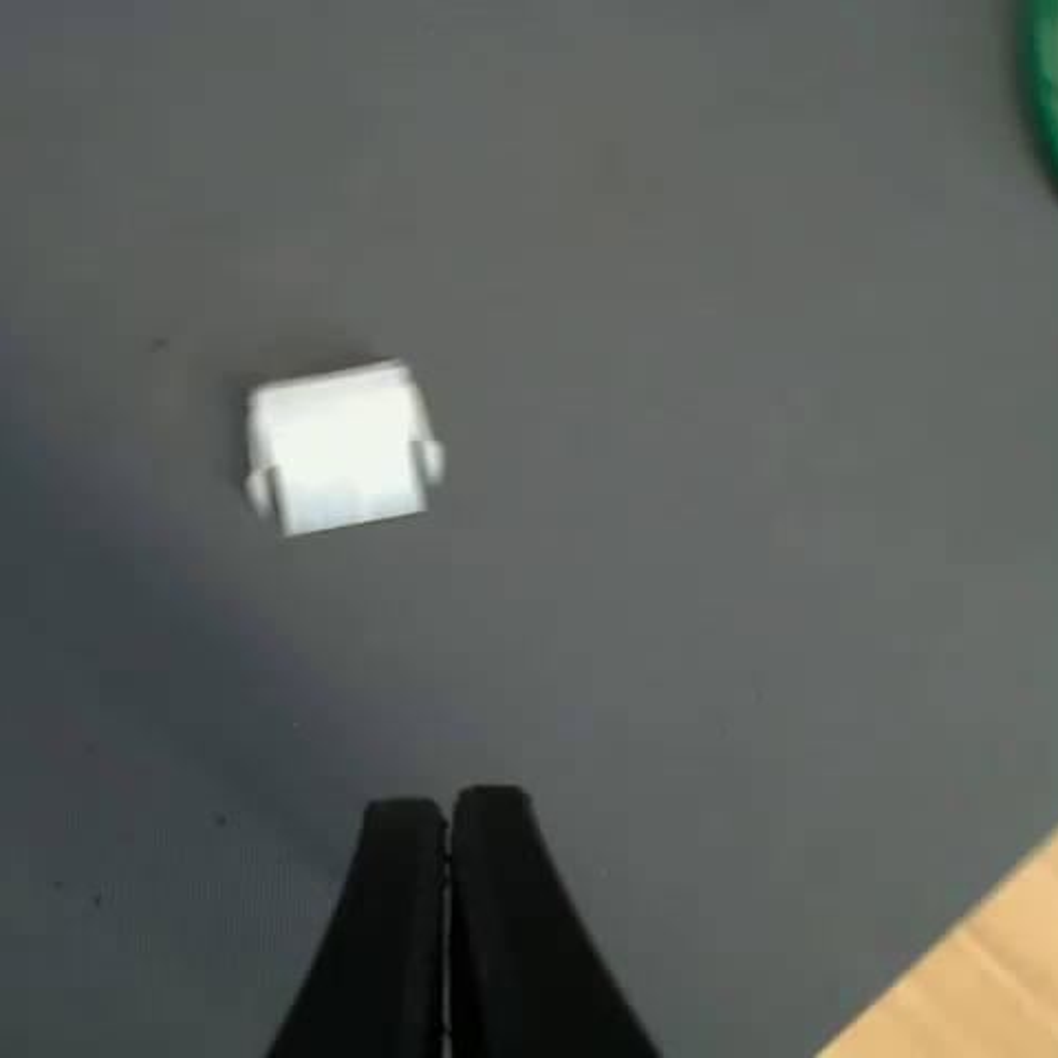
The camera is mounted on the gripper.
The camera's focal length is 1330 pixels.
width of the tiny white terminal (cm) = 3.0
